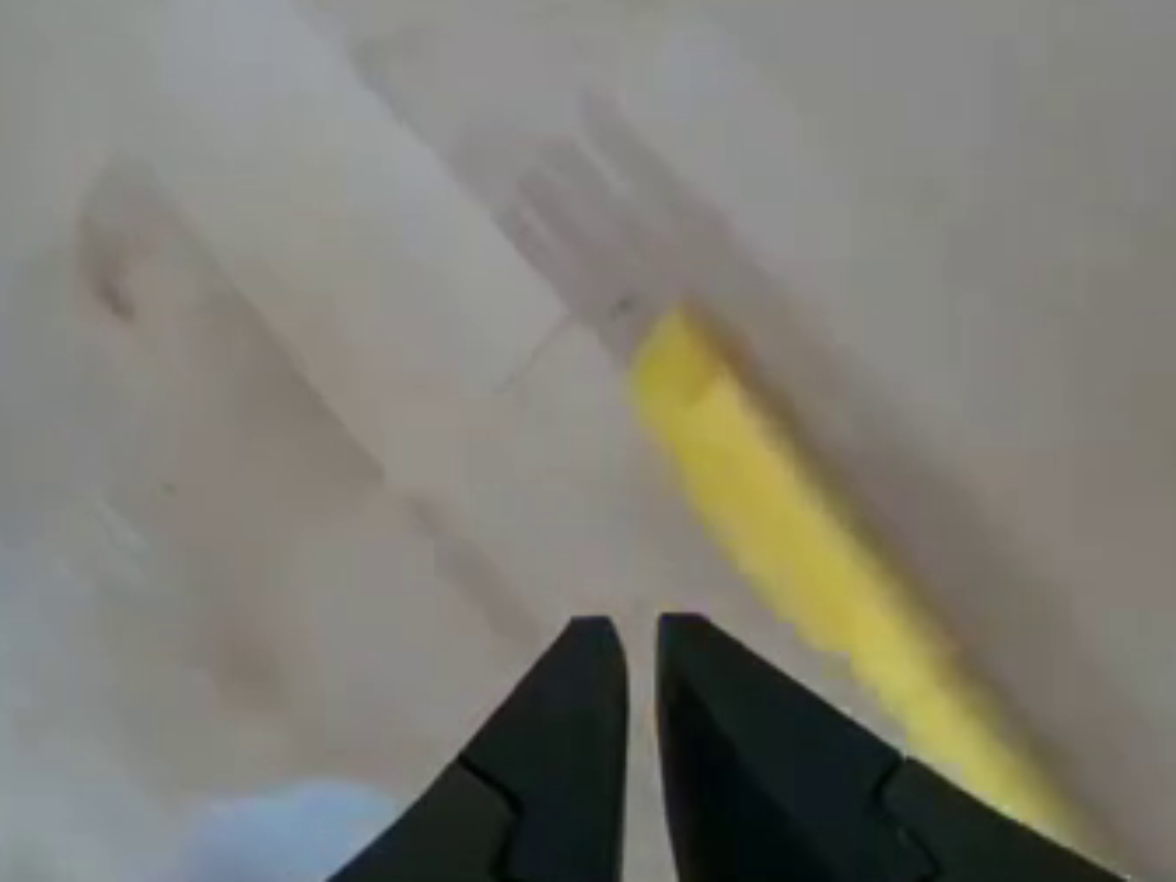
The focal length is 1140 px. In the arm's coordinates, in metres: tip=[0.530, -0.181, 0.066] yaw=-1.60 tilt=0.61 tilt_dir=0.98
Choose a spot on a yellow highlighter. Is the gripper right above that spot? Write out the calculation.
Yellow highlighter: at (799, 554)
Spot straight below the gripper: (809, 571)
Gap right in the image ≈ -0.001 m
Gap up in the image ≈ 0.003 m
Image right, in the arm's axes = (cos(yaw), sin(yaw)) = (cos(-1.60), sin(-1.60)) = (-0.029, -1.000)
Image up, in the arm's axes = (-sin(yaw), cos(yaw)) = (1.000, -0.029)
Move = gap right × image right + gap up × image up = -0.001 × (-0.029, -1.000) + 0.003 × (1.000, -0.029) = (0.003, 0.001) m
Target = tip + move = (0.530, -0.181) + (0.003, 0.001) = (0.533, -0.180) m
Distance to move = √(0.003² + 0.001²) = 0.003 m
Lined up (within 0.02 m)? 0.003 < 0.02, so yes
